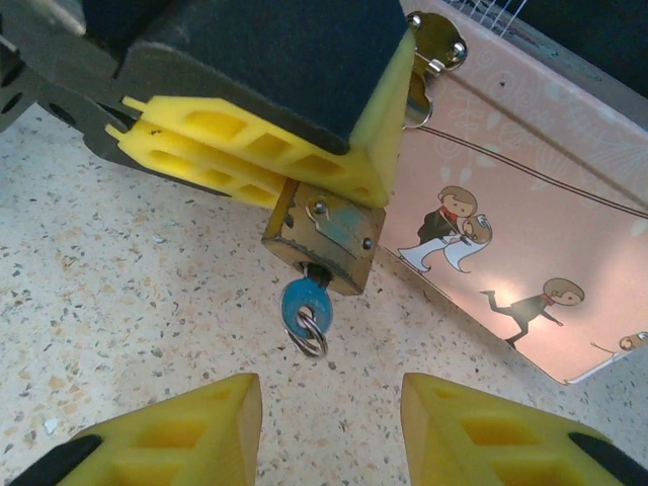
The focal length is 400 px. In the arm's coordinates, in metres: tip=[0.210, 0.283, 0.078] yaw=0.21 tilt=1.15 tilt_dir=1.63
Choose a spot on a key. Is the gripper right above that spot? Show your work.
Key: pixel (305, 302)
Where the gripper would land: (273, 451)
Error right in the image ≈ -0.010 m, after correcting for the viewing angle (in raw pixels, the point is right of the landing spot)
Error up in the image ≈ 0.017 m
Image right, in the arm's axes = (cos(yaw), sin(yaw)) = (cos(0.21), sin(0.21)) = (0.978, 0.208)
Image up, in the arm's axes = (-sin(yaw), cos(yaw)) = (-0.208, 0.978)
Move = error right × image right + error up × image up = -0.010 × (0.978, 0.208) + 0.017 × (-0.208, 0.978) = (-0.013, 0.015) m
New position = tip + move = (0.210, 0.283) + (-0.013, 0.015) = (0.197, 0.298) m
Distance to move = √((-0.013)² + 0.015²) = 0.01985 m
Lined up (within 0.02 m)? 0.01985 < 0.02, so yes
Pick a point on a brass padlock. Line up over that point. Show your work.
Brass padlock: pixel (324, 235)
Where the gripper would land: (273, 451)
Error right in the image ≈ -0.008 m, after correcting for the viewing angle (in raw pixels, the point is right of the landing spot)
Error up in the image ≈ 0.029 m
Image right, in the arm's axes = (cos(yaw), sin(yaw)) = (cos(0.21), sin(0.21)) = (0.978, 0.208)
Image up, in the arm's axes = (-sin(yaw), cos(yaw)) = (-0.208, 0.978)
Move = error right × image right + error up × image up = -0.008 × (0.978, 0.208) + 0.029 × (-0.208, 0.978) = (-0.014, 0.027) m
New position = tip + move = (0.210, 0.283) + (-0.014, 0.027) = (0.196, 0.310) m
Distance to move = √((-0.014)² + 0.027²) = 0.030 m
Lined up already (within 0.02 m)? 0.030 ≥ 0.02, so no
